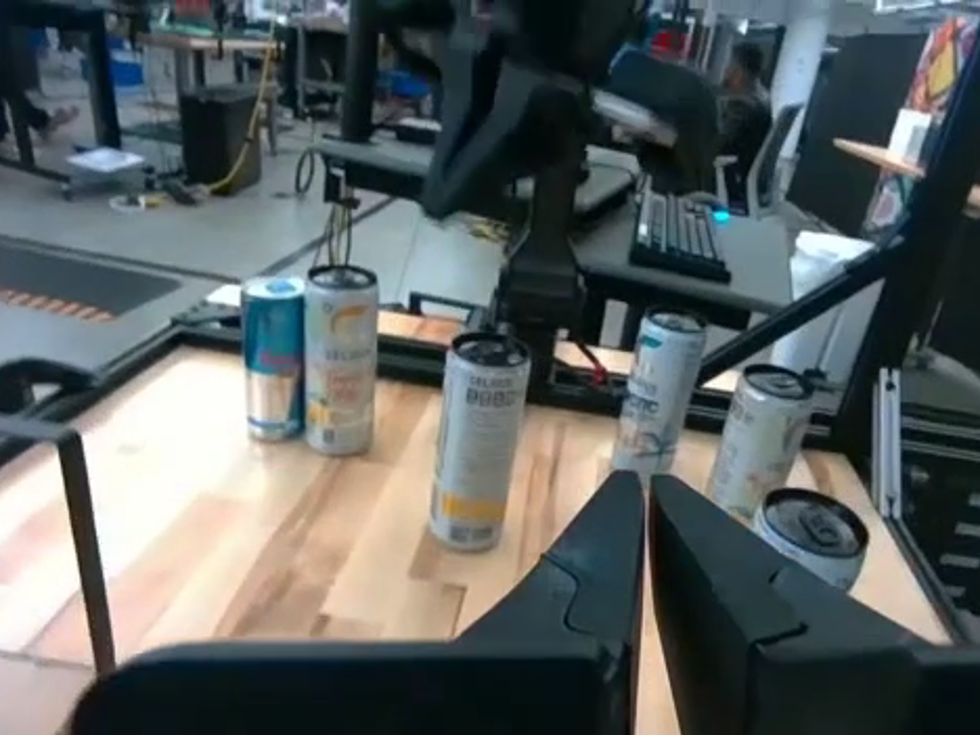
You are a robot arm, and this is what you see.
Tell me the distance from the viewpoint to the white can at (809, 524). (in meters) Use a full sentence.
The white can at (809, 524) lies at roughly 0.337 m from the camera.

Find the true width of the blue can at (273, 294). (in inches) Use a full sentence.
The physical width of the blue can at (273, 294) comes out to 1.8 in.

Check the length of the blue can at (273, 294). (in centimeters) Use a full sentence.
Along its longest axis, the blue can at (273, 294) measures 13.8 cm.

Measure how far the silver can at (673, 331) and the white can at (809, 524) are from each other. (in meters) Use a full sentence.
The straight-line distance between the silver can at (673, 331) and the white can at (809, 524) is 0.254 m.

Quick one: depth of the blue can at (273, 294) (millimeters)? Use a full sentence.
From the viewpoint of this photo, the blue can at (273, 294) is 537 mm away.

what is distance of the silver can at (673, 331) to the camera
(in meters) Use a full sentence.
In this image, the depth of the silver can at (673, 331) is roughly 0.562 m.

